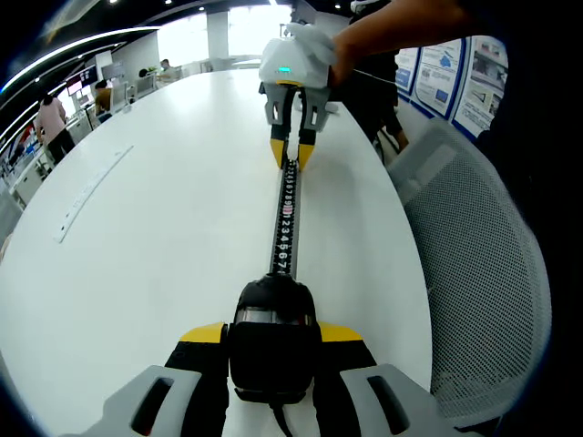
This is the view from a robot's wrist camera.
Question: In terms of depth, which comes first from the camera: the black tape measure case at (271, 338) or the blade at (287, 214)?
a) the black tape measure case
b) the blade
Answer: a

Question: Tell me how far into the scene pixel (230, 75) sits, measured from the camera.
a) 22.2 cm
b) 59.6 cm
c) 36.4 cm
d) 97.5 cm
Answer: d

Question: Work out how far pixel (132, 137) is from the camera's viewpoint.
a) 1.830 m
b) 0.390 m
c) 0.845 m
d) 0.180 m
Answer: b

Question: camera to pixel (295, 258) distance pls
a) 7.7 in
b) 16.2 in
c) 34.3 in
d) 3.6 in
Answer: a

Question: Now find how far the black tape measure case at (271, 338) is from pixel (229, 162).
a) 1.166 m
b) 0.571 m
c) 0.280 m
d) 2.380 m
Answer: c

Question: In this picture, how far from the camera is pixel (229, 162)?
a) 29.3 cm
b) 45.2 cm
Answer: a

